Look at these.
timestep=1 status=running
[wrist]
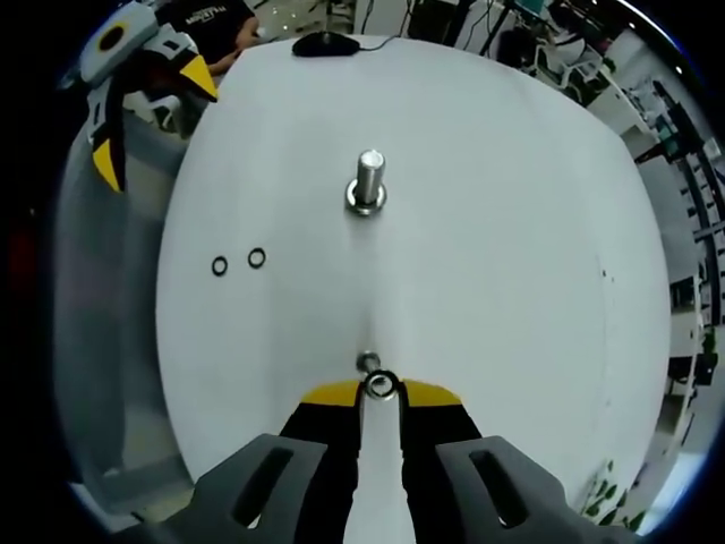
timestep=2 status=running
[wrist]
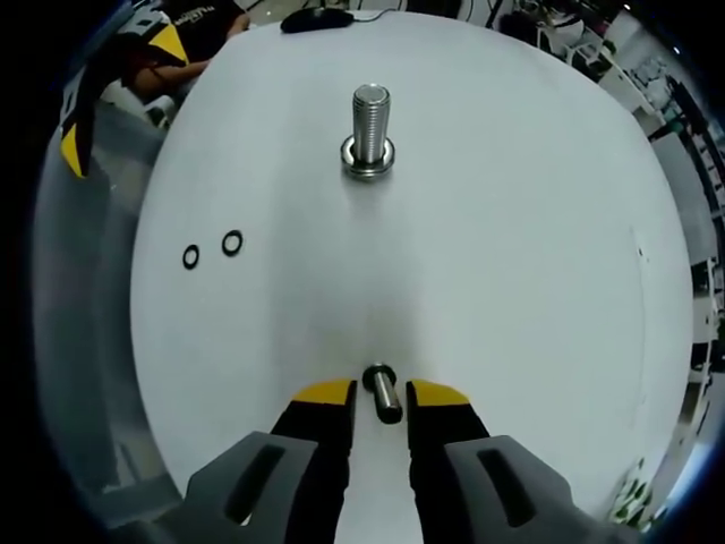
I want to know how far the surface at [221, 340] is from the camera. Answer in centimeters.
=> 13.6 centimeters
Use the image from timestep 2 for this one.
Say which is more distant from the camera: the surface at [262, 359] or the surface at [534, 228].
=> the surface at [534, 228]
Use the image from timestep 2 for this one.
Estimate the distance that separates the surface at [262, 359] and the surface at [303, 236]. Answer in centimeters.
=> 8.4 centimeters
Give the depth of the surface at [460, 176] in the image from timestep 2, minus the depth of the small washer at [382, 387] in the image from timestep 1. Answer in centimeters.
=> 3.5 centimeters
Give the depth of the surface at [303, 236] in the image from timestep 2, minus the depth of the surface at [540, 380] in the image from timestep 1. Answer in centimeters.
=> -5.3 centimeters
